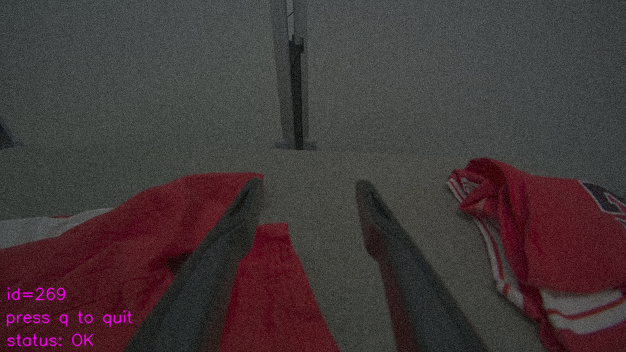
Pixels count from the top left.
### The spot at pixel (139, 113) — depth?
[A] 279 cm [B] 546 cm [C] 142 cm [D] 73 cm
D

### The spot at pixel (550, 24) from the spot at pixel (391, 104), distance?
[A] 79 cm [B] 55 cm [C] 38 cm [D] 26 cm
C

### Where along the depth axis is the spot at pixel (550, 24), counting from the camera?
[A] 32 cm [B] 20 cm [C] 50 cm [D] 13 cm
C

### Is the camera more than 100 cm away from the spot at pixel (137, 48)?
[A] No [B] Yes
A

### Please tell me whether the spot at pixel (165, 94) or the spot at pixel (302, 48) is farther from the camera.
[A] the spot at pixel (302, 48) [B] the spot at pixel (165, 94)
B

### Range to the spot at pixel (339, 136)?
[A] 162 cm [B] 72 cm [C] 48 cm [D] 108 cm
B

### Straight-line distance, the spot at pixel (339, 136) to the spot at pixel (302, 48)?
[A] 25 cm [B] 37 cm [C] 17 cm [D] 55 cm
A

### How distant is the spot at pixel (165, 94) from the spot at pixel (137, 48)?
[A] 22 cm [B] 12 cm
B

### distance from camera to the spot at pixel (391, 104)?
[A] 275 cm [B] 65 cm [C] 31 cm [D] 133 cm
B

